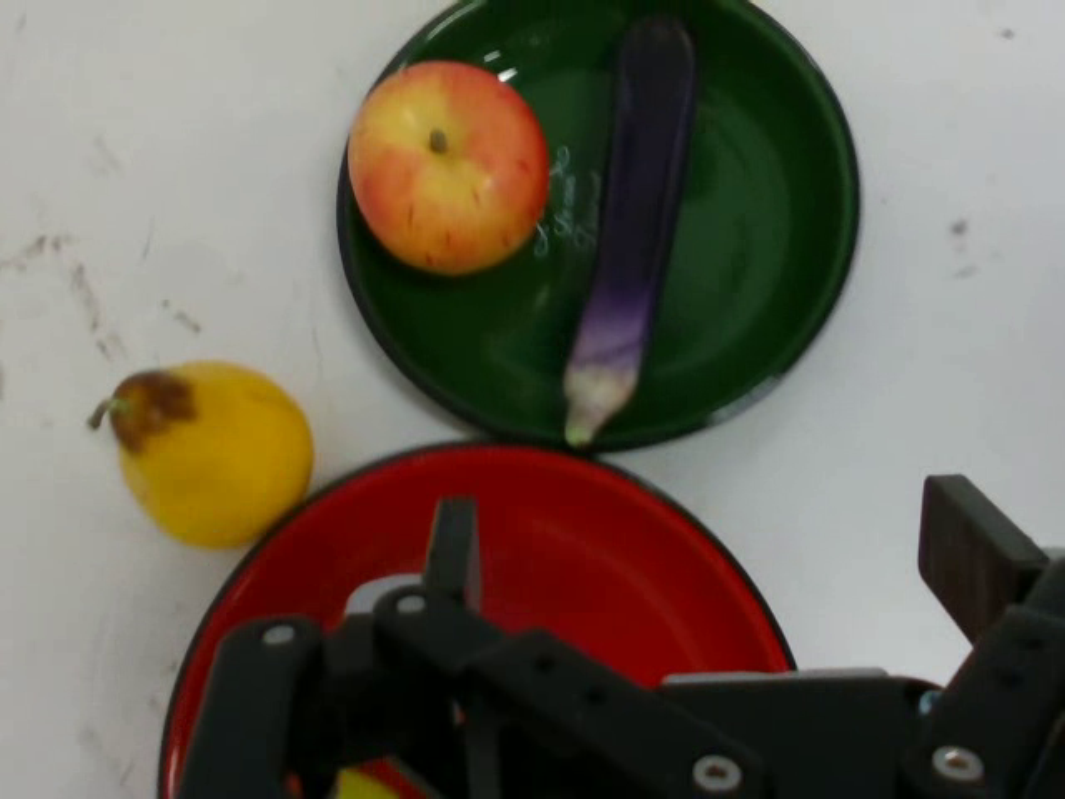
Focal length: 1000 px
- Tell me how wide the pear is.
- 0.070m
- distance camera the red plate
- 0.411m
